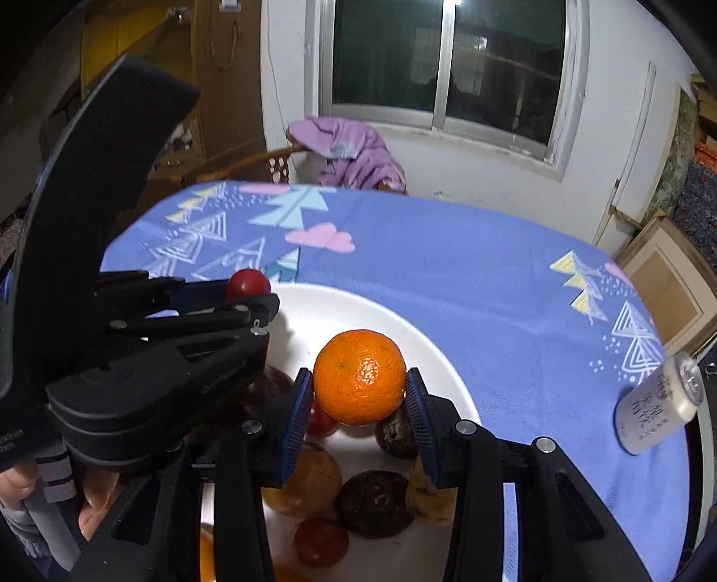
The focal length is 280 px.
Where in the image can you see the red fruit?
[248, 283]

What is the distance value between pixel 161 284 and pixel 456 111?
1269 millimetres

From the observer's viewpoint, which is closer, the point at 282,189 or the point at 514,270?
the point at 514,270

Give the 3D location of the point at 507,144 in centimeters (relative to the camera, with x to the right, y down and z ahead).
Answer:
(64.6, -70.9, 93.9)

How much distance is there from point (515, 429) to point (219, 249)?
0.36 meters

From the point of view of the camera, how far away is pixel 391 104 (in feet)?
3.32

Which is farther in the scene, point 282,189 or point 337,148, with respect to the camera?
point 337,148

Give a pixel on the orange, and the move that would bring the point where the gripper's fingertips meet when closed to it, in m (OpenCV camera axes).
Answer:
(358, 377), offset (-0.002, -0.007, -0.021)

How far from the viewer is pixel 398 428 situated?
14.2 centimetres

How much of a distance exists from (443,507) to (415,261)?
0.24 meters

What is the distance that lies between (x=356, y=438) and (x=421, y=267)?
189 mm

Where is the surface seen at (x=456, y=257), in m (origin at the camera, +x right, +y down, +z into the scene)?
(0.111, -0.056, 0.301)

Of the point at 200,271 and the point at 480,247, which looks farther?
the point at 480,247

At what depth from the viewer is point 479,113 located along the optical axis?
2.958 ft

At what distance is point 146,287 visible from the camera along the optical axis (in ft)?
0.38

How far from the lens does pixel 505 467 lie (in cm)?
6.1

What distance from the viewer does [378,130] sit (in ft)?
3.33

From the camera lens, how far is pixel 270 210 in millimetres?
367

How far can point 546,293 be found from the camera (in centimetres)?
26.7
